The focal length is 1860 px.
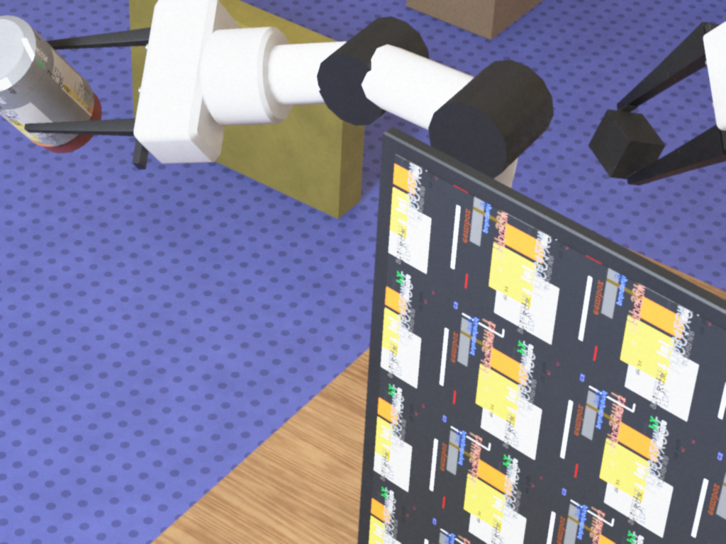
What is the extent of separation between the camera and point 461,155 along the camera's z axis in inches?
44.60

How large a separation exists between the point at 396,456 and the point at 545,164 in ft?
6.484

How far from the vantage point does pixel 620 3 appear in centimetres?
337.0

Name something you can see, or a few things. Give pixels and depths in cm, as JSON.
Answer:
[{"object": "jar", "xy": [42, 87], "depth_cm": 133.3}]

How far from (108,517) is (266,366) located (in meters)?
0.346

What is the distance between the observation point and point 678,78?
1450mm

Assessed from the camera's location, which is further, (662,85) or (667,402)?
(662,85)

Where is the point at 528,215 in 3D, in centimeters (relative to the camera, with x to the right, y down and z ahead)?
(7.7, -2.6, 87.1)

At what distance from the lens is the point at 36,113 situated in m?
1.349

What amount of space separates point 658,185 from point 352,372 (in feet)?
4.919

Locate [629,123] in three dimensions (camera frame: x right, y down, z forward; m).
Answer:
(0.213, -0.119, 1.489)

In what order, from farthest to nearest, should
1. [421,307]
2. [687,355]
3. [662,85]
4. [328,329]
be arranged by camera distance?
[328,329] → [662,85] → [421,307] → [687,355]

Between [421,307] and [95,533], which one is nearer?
[421,307]

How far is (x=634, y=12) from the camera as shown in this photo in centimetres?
334.9

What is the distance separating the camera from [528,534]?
98.2cm

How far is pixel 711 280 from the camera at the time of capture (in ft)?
9.044

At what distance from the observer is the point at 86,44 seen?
4.484 ft

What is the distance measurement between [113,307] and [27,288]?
0.132 m
